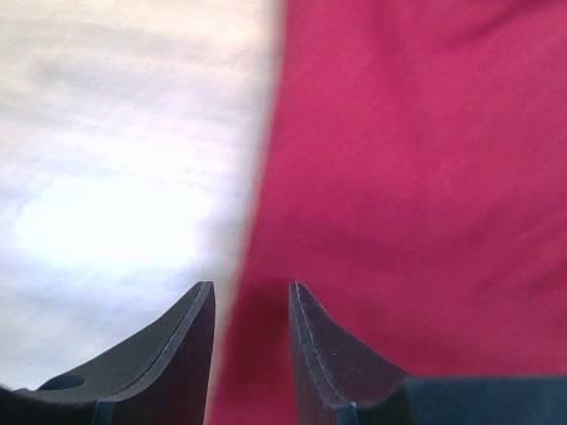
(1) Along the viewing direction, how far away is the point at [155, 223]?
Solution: 0.191 m
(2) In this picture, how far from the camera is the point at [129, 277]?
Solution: 0.189 m
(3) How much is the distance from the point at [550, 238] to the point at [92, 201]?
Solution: 0.188 m
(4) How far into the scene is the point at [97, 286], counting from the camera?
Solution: 0.188 m
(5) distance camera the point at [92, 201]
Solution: 0.190 m
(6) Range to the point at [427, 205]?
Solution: 0.184 m
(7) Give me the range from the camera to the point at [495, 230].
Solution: 0.188 m
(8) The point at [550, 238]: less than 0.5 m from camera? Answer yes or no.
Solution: yes
